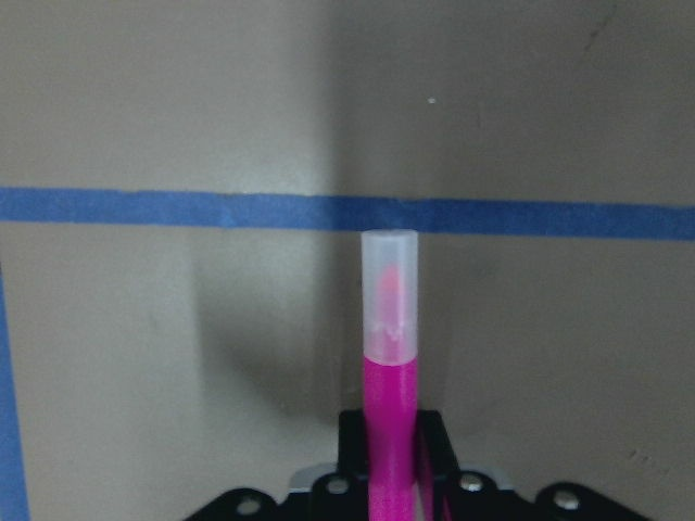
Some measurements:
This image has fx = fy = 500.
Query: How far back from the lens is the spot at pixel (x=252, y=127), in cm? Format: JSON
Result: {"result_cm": 13.9}
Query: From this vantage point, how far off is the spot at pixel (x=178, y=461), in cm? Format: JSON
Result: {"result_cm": 16.0}
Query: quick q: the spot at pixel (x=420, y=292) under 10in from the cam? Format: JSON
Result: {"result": true}
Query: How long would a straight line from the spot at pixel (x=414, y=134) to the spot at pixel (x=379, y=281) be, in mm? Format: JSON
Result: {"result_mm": 42}
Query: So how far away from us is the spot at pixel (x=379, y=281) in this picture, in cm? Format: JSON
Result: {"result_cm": 13.8}
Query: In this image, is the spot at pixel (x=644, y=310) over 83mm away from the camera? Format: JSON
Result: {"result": true}
